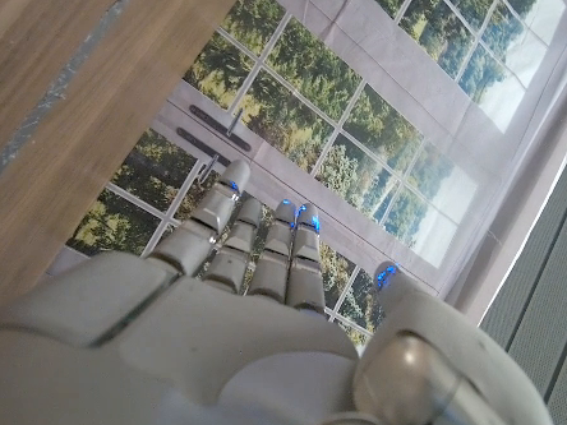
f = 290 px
Question: how far away is pixel (x=93, y=211) from the camera in this shot
Answer: 51.9 centimetres

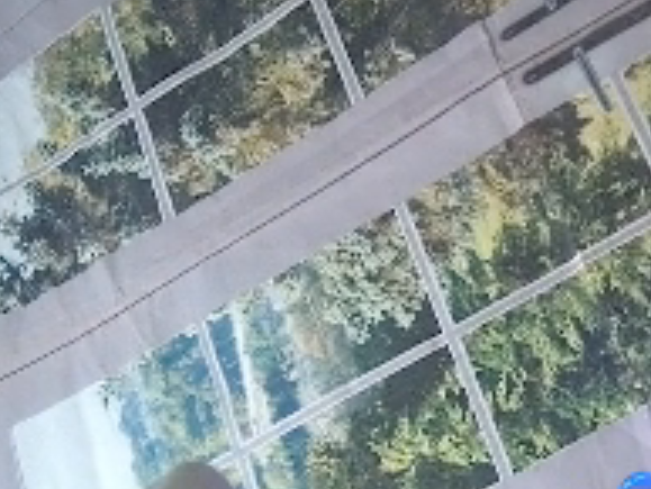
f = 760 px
Question: how far away is pixel (x=183, y=166) from the camera in this shot
Answer: 76.4 centimetres

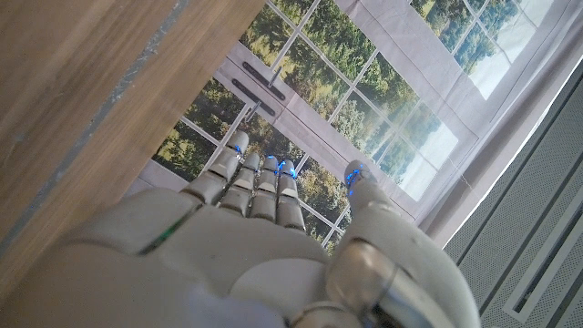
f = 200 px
Question: how far away is pixel (x=95, y=108) from the camera in this shot
Answer: 21.2 centimetres

